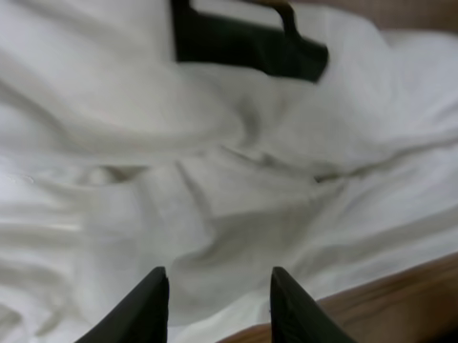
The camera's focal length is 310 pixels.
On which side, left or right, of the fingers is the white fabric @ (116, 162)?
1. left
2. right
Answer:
1.
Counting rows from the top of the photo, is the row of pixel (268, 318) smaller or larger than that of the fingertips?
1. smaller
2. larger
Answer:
2.
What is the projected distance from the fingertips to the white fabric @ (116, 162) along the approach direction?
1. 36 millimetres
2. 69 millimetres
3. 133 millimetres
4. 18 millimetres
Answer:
2.
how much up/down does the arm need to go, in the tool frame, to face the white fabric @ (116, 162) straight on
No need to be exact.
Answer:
up: 9 millimetres
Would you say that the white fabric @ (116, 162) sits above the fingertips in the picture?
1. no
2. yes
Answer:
2.
